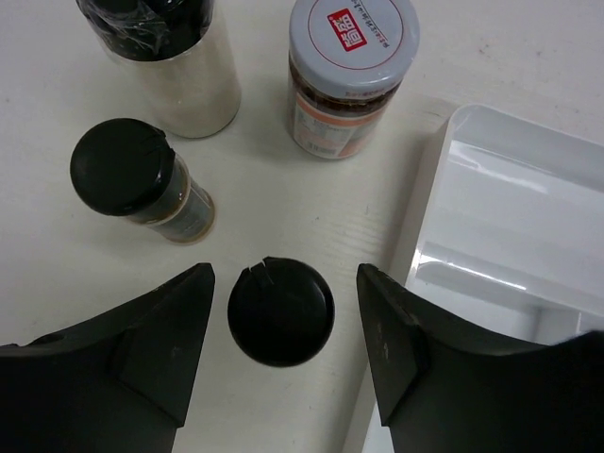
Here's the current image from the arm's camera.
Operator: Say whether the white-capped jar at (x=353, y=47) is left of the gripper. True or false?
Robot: false
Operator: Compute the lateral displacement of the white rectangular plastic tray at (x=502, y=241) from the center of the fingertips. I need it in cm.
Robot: right by 14.7
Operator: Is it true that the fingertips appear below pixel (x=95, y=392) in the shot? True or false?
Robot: false
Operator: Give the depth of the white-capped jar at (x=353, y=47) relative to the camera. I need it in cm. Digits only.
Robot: 16.7
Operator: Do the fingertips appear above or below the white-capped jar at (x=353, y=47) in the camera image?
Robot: below
